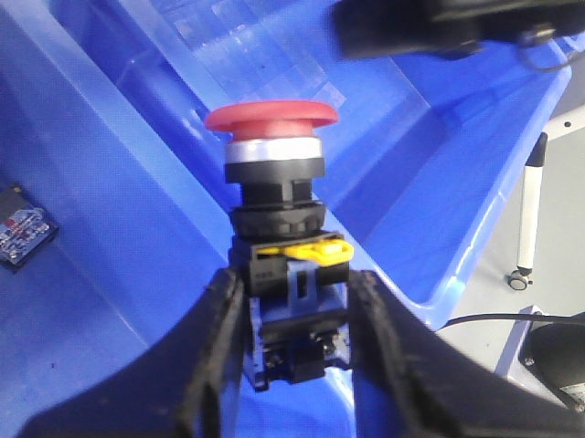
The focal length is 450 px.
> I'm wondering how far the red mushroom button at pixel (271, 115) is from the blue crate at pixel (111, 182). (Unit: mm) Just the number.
142
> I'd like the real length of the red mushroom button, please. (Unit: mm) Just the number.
34
